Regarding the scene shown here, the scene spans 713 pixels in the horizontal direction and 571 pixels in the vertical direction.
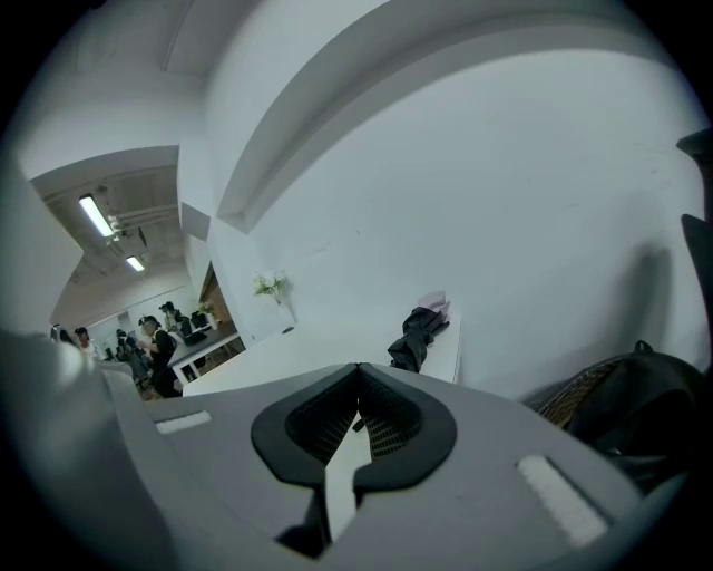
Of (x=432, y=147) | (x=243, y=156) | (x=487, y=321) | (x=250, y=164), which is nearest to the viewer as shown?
(x=432, y=147)

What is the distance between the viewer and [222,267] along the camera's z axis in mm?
810

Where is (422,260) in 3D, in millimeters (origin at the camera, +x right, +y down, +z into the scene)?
(161, -55, 399)

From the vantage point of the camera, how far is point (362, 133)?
14.37 inches

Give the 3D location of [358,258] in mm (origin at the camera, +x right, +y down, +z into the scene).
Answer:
(1, -74, 505)

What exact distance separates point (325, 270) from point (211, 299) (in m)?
3.399

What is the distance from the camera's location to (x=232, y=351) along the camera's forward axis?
278.2cm

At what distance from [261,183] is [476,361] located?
109.7 centimetres

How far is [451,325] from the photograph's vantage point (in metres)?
0.357

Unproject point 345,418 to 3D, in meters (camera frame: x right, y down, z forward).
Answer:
(-0.007, 0.081, 0.084)

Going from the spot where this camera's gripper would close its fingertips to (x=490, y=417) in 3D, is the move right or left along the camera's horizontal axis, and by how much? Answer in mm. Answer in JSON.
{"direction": "right", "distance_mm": 59}

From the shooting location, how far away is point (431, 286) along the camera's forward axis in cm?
40.6

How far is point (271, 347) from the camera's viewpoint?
23.91 inches

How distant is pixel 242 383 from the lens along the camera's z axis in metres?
0.395

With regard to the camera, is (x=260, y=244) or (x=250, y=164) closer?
(x=250, y=164)

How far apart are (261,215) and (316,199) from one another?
42.4 cm

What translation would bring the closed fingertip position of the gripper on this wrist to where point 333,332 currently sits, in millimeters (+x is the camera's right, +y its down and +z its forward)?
(-77, 122, 459)

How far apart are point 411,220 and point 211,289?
332.6cm

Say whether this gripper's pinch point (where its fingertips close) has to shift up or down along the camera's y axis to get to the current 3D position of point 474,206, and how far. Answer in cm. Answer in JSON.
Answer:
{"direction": "up", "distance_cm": 21.3}

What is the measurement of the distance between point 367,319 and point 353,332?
7.3 cm

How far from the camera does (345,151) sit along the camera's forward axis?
16.10 inches

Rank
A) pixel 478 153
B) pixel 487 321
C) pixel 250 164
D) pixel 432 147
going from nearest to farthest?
pixel 478 153, pixel 432 147, pixel 487 321, pixel 250 164

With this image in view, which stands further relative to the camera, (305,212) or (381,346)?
(305,212)

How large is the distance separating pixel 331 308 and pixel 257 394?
0.597 meters

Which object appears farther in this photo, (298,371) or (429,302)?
(298,371)

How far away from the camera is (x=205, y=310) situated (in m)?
1.590

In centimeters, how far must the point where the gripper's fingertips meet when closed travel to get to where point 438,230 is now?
35.8
